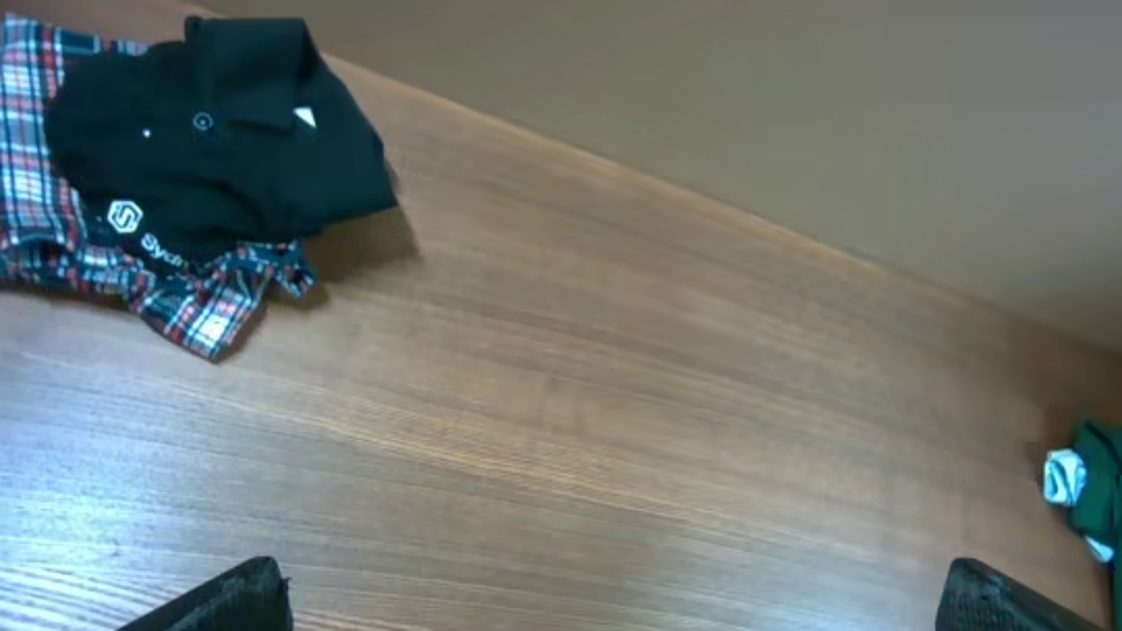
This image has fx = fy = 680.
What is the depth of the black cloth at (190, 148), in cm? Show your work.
Real size: about 20.6 cm
Opposite edges: (78, 189), (347, 91)
Size in pixels = sqrt((347 - 78)^2 + (189 - 91)^2) = 286 px
Distance = focal length * real size / size in pixels = 680 * 20.6 / 286 = 49.0 cm
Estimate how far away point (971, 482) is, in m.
0.741
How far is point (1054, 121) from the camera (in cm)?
63.8
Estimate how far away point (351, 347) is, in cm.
53.9
